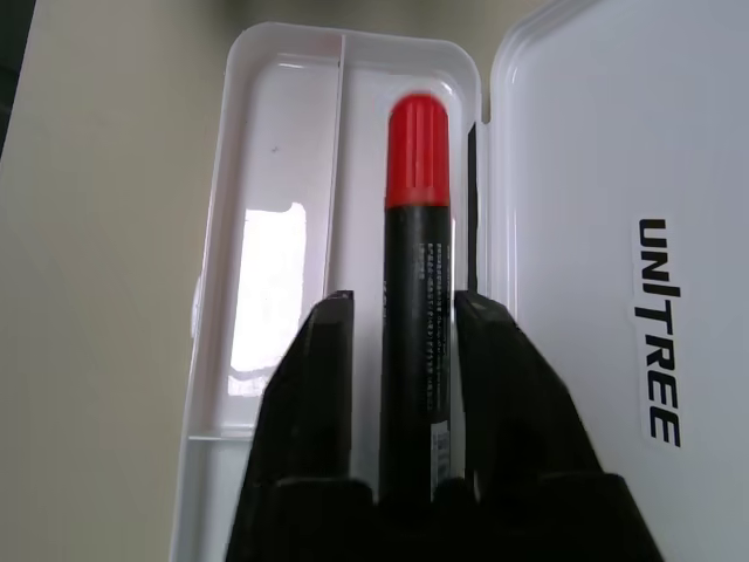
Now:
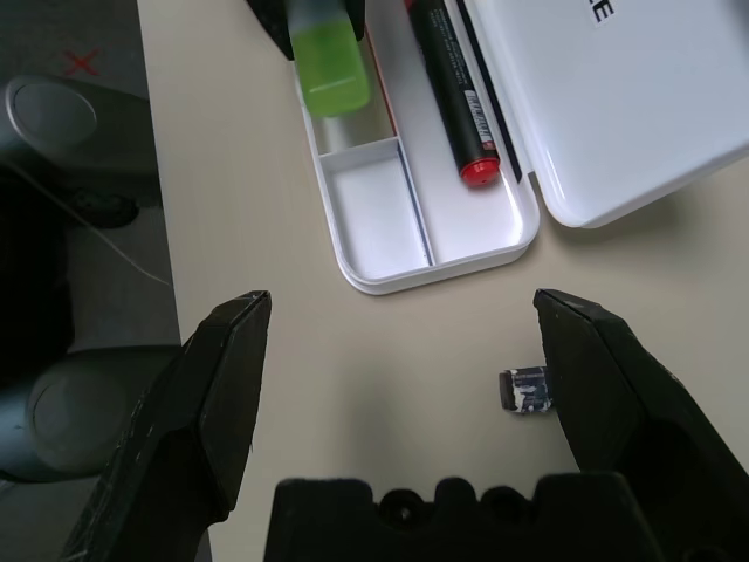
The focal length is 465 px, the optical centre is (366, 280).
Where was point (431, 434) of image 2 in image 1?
out of view
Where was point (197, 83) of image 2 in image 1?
[58, 231]
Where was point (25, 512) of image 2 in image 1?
out of view
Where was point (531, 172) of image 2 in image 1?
hidden
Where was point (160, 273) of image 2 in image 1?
hidden
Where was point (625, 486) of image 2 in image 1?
on the gripper
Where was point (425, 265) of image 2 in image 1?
out of view
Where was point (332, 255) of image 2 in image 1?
out of view
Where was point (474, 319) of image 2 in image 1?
out of view
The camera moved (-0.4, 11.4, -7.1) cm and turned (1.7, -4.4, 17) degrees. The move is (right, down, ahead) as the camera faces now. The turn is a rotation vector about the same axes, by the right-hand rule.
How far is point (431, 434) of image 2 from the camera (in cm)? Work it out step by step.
Match in image 1: out of view, so can't triangulate
Estimated depth ≈ 18.5 cm
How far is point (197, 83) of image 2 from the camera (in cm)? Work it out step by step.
Match in image 1: (58, 231)
Lens distortion: small
With the camera's turn undone = (58, 231) rotated by (-1.7, 4.4, -17) degrees = (108, 329)
Shift in y = 329 - 83 = 246 px
Pixels from centre = 329 - 280 = 49 px
Depth = (focal length × move down - pixels from centre × move ahead) / shift = (465 × 11.4 - 49 × (-7.1)) / 246 = (5301 - (-347.9)) / 246 = 5648.9 / 246 = 23.0 cm
